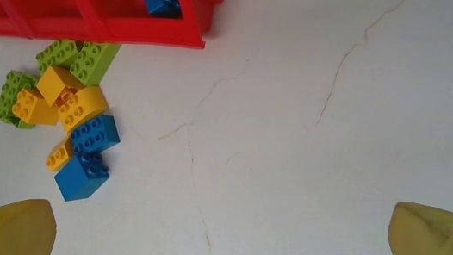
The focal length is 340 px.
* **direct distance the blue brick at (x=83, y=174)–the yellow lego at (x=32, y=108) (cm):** 11
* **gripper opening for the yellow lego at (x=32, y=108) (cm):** 3
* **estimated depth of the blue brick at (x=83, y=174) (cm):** 34
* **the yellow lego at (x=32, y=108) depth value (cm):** 38
